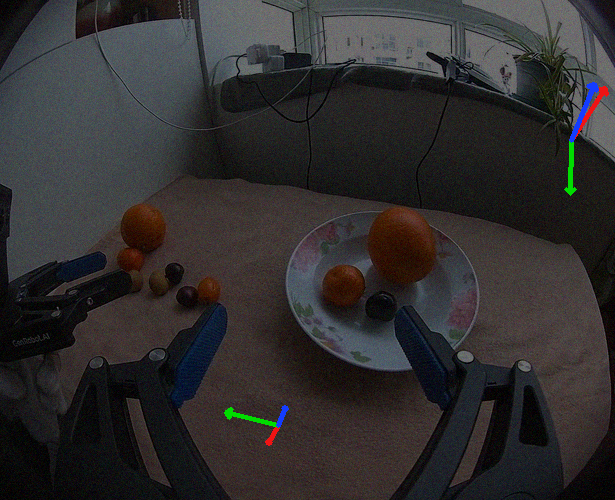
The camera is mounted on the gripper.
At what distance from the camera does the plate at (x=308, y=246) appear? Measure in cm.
Around 23.6 centimetres.
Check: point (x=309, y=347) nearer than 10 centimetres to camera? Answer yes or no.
no
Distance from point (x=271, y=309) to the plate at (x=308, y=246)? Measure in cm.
I get 7.1 centimetres.
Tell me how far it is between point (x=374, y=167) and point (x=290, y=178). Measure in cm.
Somewhere around 19.6 centimetres.
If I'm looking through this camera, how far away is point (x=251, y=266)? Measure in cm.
I'd say 25.9 centimetres.
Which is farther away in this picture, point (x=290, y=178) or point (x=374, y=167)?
I think point (x=290, y=178).
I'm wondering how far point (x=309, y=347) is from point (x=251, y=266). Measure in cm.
About 11.6 centimetres.
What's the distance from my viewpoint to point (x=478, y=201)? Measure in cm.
The camera is 38.6 centimetres from point (x=478, y=201).
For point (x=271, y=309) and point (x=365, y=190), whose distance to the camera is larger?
Point (x=365, y=190) sits farther back.
